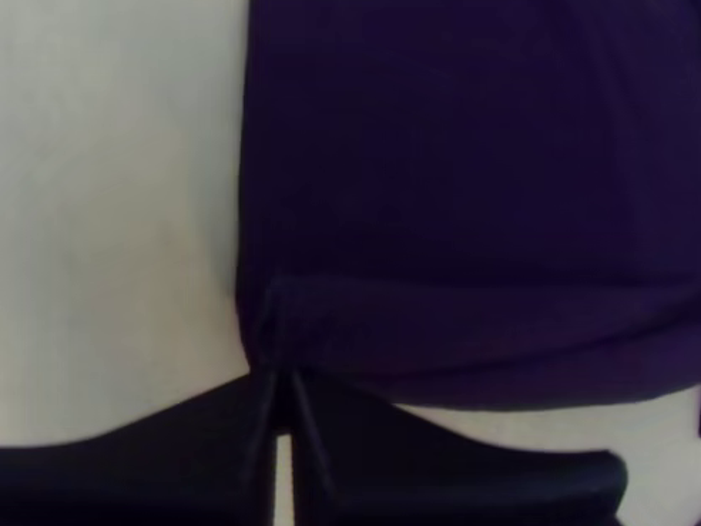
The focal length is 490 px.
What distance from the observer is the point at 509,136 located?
0.225 meters

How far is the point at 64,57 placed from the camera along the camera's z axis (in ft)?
0.473

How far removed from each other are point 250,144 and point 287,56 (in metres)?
0.040

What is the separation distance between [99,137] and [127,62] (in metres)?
0.030

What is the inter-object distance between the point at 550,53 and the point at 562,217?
0.088 m

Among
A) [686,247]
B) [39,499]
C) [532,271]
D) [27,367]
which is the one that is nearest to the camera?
[39,499]

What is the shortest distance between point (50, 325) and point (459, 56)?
20.7cm

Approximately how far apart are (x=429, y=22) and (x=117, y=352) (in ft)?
0.632

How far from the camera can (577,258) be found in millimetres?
245

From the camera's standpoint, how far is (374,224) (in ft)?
0.650

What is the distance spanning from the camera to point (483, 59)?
0.712 feet

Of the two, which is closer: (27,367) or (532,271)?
(27,367)

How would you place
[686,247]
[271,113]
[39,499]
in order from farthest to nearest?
[686,247] > [271,113] > [39,499]

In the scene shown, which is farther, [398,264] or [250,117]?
[398,264]

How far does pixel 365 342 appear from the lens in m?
0.198

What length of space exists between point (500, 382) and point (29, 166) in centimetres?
22.2

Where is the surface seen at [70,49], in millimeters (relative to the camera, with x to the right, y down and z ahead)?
(-99, -78, 145)

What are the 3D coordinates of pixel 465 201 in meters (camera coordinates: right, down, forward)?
(0.052, -0.027, 0.216)

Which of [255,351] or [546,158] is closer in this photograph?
[255,351]

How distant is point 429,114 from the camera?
207mm

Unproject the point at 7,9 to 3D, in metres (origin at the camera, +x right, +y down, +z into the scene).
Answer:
(-0.124, -0.096, 0.132)

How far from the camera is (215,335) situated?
0.176m

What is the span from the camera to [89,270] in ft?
0.508
